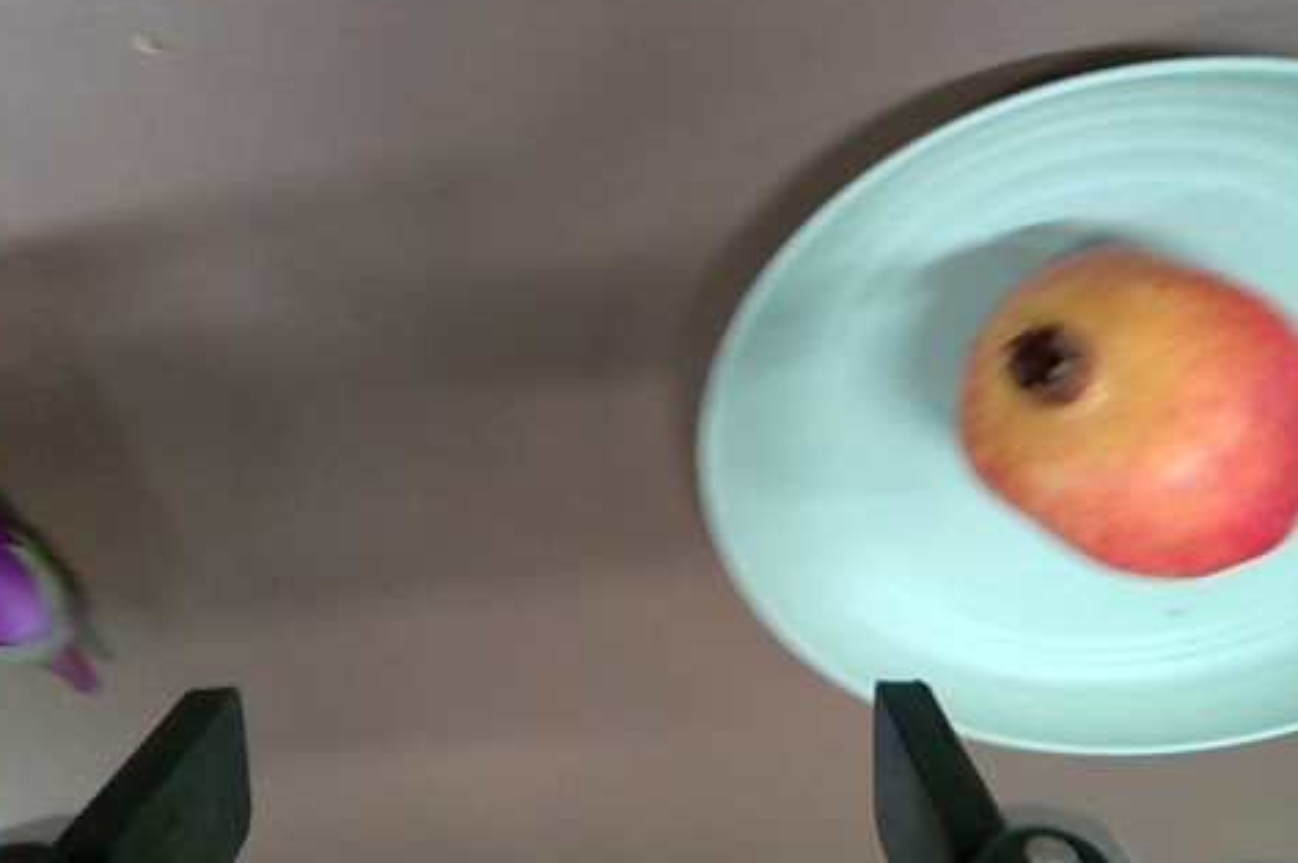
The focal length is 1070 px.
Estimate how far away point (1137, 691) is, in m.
0.338
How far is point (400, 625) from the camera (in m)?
0.402
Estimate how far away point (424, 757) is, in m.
0.443
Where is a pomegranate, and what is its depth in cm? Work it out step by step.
Position in the image: (1142, 410)
Edge pixels: (1079, 547), (1214, 277)
Span in pixels = sqrt((1214 - 1079)^2 + (547 - 277)^2) = 302 px
Actual span: about 6.7 cm
Depth = focal length * actual span / span in pixels = 1070 * 6.7 / 302 = 23.7 cm
